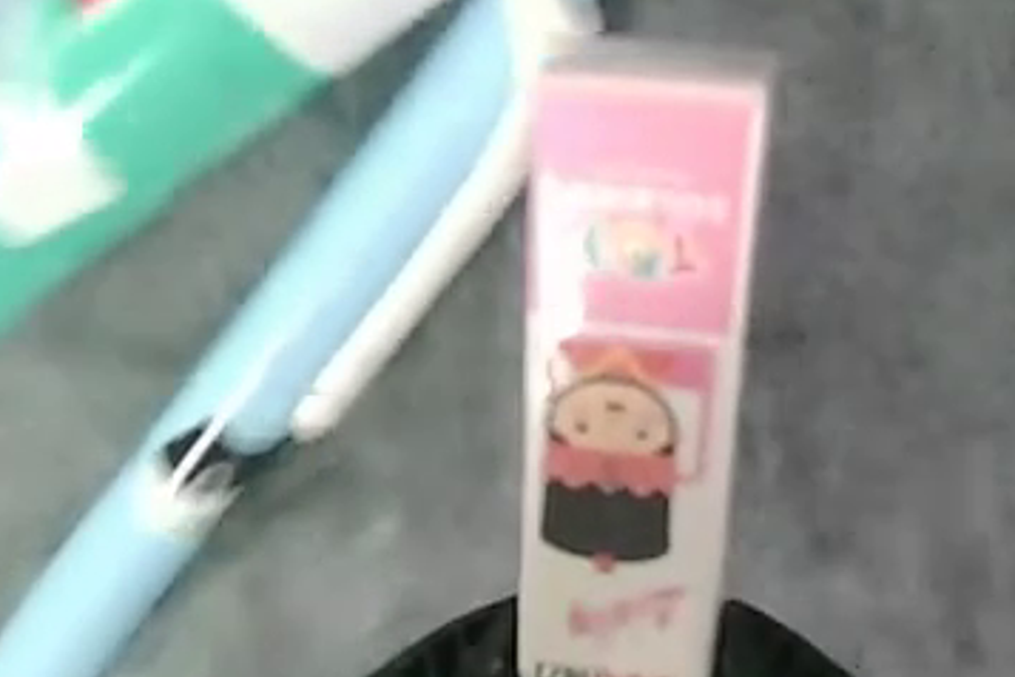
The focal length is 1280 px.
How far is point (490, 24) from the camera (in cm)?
11.4
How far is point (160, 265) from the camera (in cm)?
13.4
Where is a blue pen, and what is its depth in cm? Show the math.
Location: (436, 172)
Edges: (214, 346), (326, 429)
Span in pixels = √((326 - 214)² + (429 - 346)²) = 139 px
Physical span ≈ 1.4 cm
Depth = focal length · physical span / span in pixels = 1280 · 1.4 / 139 = 12.9 cm
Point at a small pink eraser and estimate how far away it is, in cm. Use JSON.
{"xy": [652, 129], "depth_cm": 9.7}
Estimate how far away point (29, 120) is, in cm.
10.9
